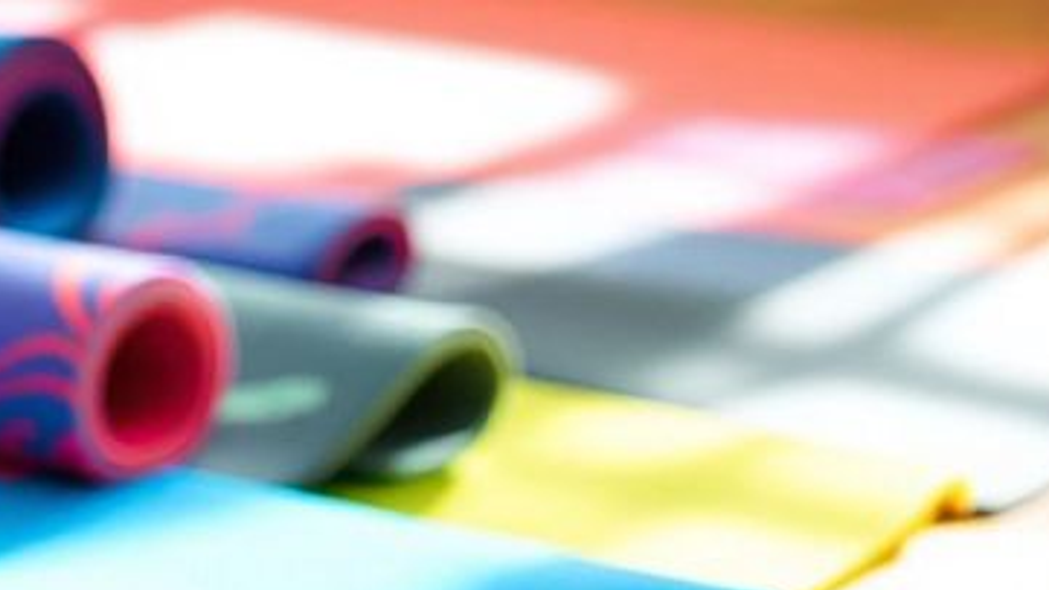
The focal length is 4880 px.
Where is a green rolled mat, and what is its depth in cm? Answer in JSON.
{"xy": [350, 382], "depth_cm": 194.9}
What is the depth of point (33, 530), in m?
1.85
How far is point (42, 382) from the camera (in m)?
1.88
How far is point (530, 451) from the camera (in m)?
1.99
